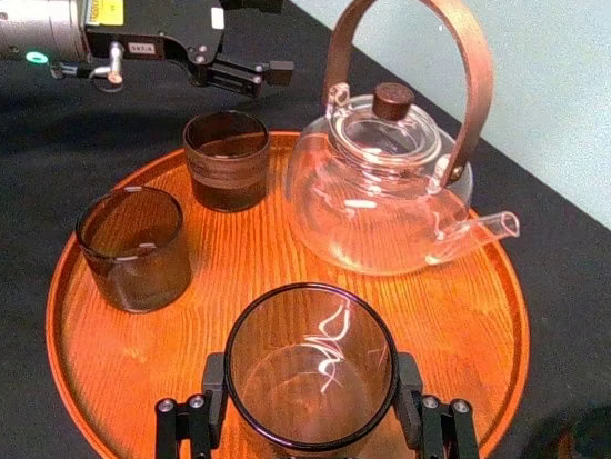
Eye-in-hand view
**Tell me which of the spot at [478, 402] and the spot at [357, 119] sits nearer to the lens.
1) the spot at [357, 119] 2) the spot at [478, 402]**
2

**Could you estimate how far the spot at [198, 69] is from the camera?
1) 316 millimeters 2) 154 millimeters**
1

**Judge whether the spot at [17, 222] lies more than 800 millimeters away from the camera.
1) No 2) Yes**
1

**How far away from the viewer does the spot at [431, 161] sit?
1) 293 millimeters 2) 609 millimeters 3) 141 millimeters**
1

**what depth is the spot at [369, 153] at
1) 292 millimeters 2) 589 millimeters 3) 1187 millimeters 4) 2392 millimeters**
1

